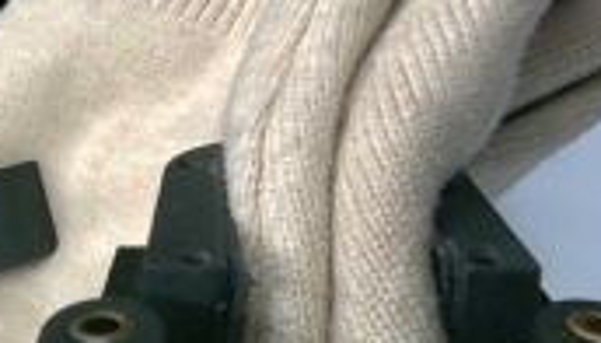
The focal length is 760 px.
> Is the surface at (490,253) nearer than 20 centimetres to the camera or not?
Yes.
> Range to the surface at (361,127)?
Roughly 9.1 centimetres.
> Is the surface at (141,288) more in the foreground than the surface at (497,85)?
Yes.
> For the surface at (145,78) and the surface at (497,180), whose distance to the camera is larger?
The surface at (145,78).
